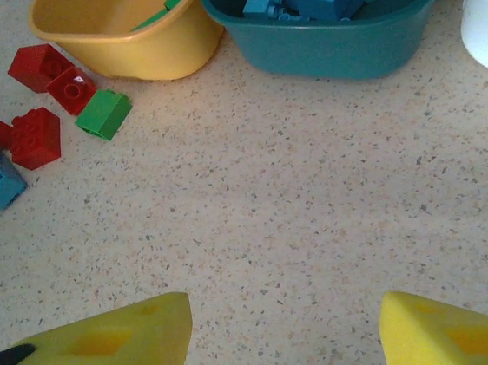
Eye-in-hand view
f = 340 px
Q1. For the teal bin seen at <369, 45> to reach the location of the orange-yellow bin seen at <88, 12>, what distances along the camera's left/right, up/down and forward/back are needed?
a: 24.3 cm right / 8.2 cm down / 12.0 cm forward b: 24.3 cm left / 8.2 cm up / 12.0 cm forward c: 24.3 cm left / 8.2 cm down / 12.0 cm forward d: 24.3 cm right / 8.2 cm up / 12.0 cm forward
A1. b

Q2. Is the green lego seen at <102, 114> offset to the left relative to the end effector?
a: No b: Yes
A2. b

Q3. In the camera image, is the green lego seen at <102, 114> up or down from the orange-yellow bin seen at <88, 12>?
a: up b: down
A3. b

